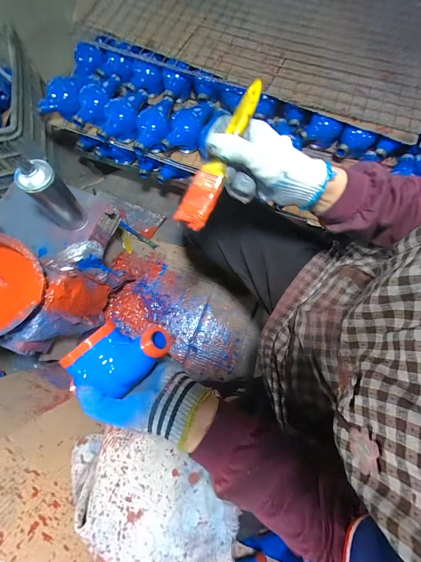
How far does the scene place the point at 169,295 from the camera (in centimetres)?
79.2

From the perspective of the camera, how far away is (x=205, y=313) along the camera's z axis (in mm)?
787

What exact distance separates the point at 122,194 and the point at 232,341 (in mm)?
641

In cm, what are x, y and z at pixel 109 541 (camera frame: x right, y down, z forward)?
(-11.5, 29.4, 29.2)

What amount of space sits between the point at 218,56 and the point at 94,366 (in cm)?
85.2

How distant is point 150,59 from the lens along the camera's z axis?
0.672 m

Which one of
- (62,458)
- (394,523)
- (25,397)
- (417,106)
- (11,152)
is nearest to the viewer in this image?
(394,523)

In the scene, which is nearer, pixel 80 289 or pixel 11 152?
pixel 80 289

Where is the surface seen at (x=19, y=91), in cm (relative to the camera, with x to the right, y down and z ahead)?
(-55.7, -55.2, 71.2)

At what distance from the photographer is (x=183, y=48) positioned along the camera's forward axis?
65.9 cm

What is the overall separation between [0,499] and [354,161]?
39.47 inches

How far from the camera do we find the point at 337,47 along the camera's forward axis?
2.363 ft

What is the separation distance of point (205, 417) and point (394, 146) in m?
0.794

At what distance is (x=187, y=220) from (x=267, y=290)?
25.6 cm

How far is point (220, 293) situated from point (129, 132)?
1.697 ft

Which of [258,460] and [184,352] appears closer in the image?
[258,460]

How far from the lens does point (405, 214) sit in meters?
0.329

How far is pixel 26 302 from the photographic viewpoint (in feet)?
1.659

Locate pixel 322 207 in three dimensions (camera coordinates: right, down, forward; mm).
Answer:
(143, -94, 328)

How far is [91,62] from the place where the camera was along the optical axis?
70.3 cm

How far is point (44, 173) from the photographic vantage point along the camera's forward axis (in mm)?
433

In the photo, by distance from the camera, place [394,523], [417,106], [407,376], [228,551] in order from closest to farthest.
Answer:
[394,523] < [407,376] < [228,551] < [417,106]

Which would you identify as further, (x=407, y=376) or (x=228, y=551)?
(x=228, y=551)
